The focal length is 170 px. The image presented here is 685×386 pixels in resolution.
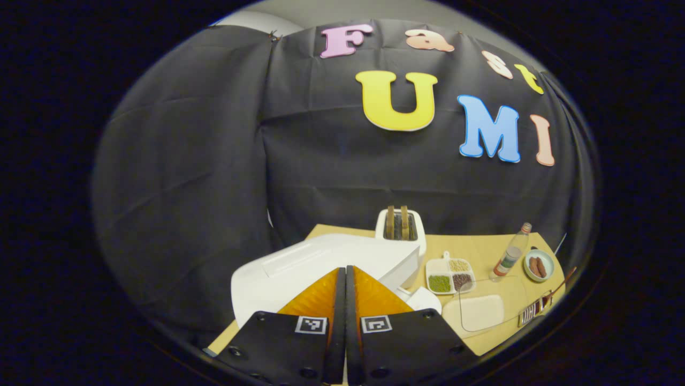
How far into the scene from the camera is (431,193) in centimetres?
68.5

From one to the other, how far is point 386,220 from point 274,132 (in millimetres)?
711

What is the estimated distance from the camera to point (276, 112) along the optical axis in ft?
2.396

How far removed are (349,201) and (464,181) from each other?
0.549 m

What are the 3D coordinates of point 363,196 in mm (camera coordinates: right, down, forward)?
(93, 3, 787)

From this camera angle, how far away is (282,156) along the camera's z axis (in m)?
0.806

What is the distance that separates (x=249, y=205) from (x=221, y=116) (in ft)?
1.675

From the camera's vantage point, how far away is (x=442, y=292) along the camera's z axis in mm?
356

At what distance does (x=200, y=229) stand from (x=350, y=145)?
78.2 cm

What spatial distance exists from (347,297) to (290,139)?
2.697ft

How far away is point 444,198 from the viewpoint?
2.204 feet

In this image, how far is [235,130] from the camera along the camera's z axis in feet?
2.060

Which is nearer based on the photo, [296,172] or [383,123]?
[383,123]

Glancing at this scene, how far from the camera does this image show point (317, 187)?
2.695 feet

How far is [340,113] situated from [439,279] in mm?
815

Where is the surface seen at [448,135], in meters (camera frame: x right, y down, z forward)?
(0.443, -0.285, 0.576)

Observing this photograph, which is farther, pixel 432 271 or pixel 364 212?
pixel 364 212

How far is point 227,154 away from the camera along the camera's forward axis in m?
0.619

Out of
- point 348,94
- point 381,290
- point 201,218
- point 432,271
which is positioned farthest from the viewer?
point 348,94

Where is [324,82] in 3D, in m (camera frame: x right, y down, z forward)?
(-0.090, -0.606, 0.635)

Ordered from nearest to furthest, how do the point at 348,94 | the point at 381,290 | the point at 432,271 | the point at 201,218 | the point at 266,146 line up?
the point at 381,290
the point at 432,271
the point at 201,218
the point at 348,94
the point at 266,146

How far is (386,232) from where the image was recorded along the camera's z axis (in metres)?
0.473
